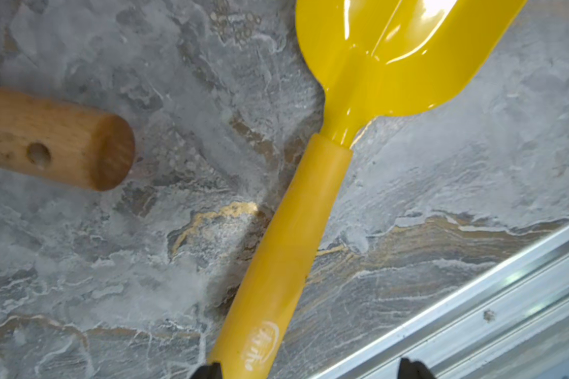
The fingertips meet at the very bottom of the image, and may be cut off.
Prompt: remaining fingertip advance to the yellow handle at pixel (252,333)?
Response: 3.1 cm

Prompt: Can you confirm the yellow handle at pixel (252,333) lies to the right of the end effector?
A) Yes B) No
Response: B

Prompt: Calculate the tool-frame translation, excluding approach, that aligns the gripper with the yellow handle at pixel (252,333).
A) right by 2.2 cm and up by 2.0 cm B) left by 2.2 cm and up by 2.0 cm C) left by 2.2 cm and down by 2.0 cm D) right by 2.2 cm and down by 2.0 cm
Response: C

